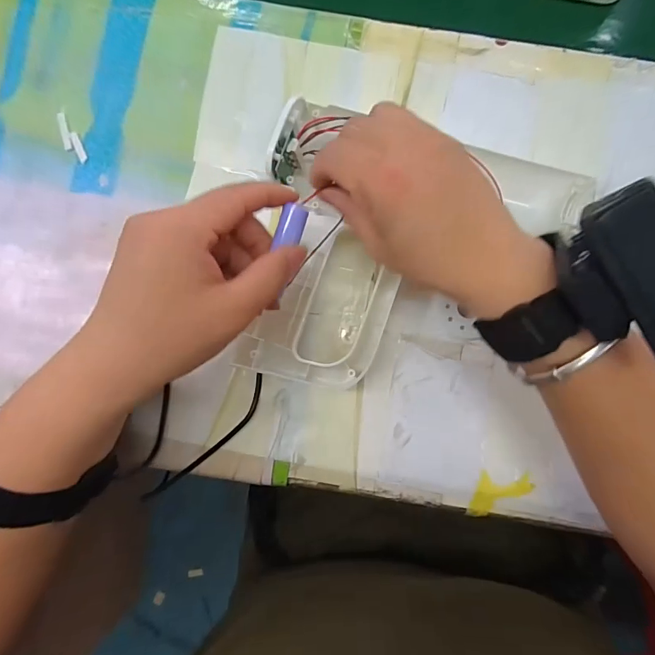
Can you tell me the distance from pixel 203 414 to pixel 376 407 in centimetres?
11.8

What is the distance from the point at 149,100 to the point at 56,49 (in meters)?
0.082

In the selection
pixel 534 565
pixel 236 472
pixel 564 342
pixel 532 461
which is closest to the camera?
pixel 564 342

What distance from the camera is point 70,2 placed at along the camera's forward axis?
1.056ft

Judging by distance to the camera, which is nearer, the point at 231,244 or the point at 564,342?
the point at 564,342

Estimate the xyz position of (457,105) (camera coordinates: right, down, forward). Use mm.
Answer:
(97, -163, 287)

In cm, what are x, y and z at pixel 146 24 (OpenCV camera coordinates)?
(-13.3, -22.6, 31.4)

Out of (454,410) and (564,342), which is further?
(454,410)

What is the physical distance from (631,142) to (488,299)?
20.5cm

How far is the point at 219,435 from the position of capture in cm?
29.3

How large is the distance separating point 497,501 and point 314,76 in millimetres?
330

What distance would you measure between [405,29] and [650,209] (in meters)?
0.254

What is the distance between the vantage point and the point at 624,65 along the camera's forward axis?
10.79 inches

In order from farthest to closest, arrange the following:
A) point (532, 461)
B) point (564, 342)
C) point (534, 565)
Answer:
point (534, 565), point (532, 461), point (564, 342)

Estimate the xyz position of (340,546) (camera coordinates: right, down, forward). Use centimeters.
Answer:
(1.3, 16.8, 32.7)

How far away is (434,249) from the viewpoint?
0.182 meters

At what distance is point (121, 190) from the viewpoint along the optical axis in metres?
0.310

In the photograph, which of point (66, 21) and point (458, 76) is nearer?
point (458, 76)

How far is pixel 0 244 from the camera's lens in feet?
1.044

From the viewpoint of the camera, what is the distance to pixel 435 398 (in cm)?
28.1

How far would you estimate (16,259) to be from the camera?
1.042ft

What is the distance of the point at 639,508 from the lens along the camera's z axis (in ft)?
0.648

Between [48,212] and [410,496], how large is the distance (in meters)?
0.326
